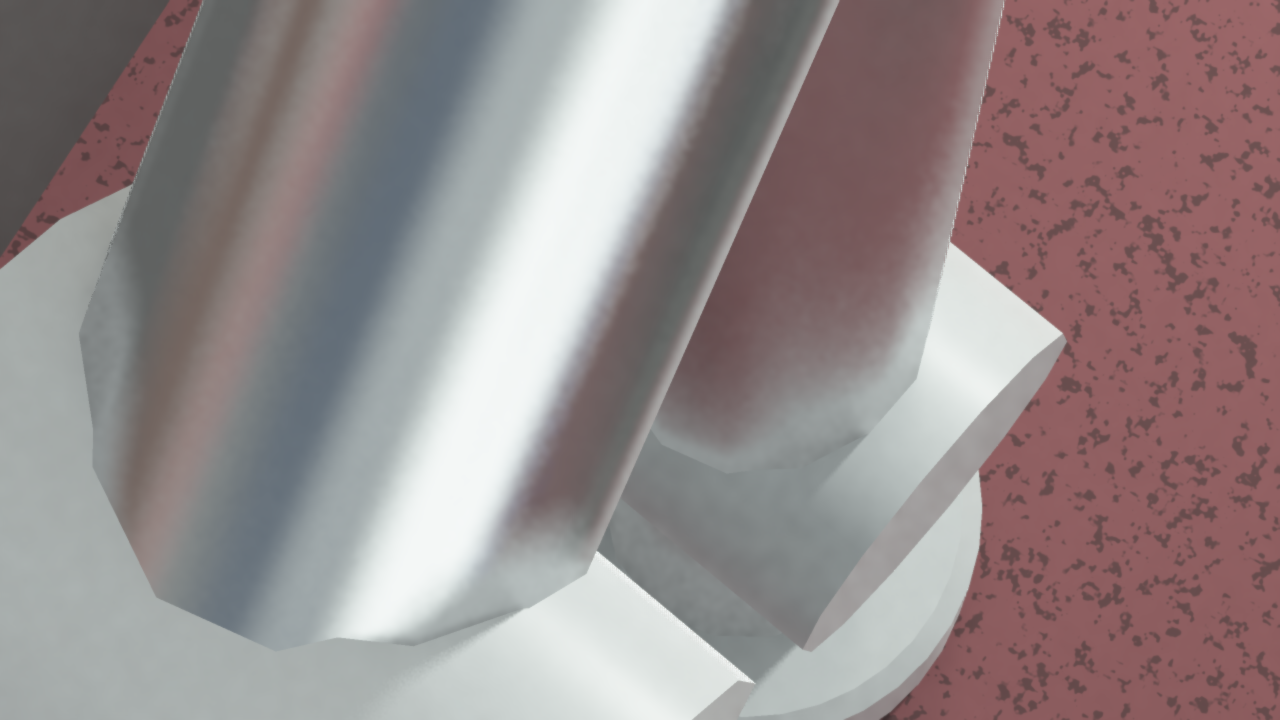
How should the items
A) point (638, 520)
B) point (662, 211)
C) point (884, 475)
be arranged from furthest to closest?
1. point (638, 520)
2. point (884, 475)
3. point (662, 211)

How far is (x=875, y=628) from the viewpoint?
0.99 meters

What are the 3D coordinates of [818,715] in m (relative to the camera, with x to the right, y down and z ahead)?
(0.034, 0.068, 0.984)

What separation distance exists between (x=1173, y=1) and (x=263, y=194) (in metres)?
0.62

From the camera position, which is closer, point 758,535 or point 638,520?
point 758,535

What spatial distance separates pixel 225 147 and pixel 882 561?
428 millimetres

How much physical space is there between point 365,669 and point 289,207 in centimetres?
4.4

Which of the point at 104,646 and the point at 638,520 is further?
the point at 638,520

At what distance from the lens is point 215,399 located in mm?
464

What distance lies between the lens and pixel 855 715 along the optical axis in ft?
3.24

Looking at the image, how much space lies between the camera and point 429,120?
1.471ft

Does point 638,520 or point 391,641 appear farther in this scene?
point 638,520

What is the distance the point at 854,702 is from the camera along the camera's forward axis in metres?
0.98

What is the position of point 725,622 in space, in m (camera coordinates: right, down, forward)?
(0.016, 0.050, 0.973)

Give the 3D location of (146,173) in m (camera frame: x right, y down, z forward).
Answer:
(-0.045, -0.017, 0.472)

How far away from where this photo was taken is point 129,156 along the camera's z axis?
1.04 m

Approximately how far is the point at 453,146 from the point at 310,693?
5.5 cm

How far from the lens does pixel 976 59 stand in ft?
2.16

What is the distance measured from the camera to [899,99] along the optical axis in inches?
25.37

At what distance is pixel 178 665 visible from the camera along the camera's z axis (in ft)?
1.54

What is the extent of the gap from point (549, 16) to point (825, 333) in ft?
1.03

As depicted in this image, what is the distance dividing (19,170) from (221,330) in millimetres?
561

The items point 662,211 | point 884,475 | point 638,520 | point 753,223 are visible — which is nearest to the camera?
point 662,211
